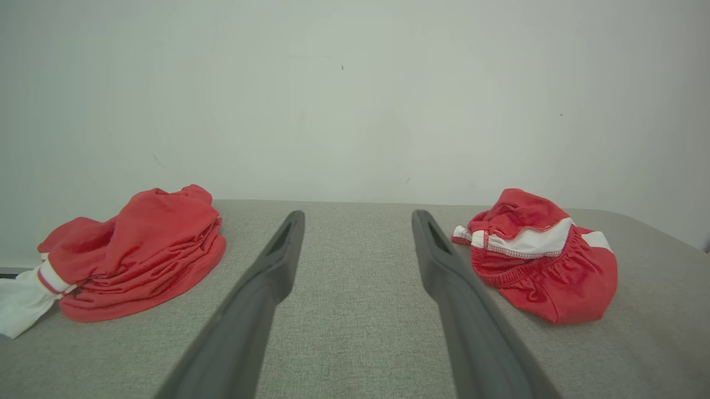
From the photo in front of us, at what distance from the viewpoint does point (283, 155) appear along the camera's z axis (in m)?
0.612

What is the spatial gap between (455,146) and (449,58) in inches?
7.70

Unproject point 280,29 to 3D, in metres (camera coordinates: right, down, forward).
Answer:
(-0.142, -0.321, 0.529)

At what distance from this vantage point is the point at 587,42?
1.960ft

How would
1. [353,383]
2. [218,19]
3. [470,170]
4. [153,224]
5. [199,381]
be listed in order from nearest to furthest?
[199,381] → [353,383] → [153,224] → [218,19] → [470,170]

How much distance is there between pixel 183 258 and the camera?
0.268 metres

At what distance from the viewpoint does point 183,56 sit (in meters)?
0.526

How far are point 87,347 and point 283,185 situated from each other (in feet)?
1.499

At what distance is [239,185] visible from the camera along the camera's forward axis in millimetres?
626

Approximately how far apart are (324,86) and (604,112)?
2.295 ft

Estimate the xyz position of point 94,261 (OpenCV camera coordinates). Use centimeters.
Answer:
(-24.2, 6.5, 24.5)

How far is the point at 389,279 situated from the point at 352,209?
0.189 meters

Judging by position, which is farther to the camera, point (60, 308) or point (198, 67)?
point (198, 67)

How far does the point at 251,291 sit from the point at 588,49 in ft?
2.825

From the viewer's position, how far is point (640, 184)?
738mm

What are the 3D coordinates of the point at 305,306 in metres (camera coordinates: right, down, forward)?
(-0.043, 0.105, 0.249)

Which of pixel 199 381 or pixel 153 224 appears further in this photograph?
pixel 153 224

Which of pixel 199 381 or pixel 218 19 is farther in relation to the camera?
pixel 218 19

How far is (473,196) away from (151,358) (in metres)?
0.690

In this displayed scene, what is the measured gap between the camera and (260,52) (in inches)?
21.22

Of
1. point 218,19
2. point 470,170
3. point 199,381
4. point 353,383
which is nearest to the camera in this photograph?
point 199,381

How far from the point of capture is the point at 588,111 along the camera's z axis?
0.652 m

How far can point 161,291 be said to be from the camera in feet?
0.819
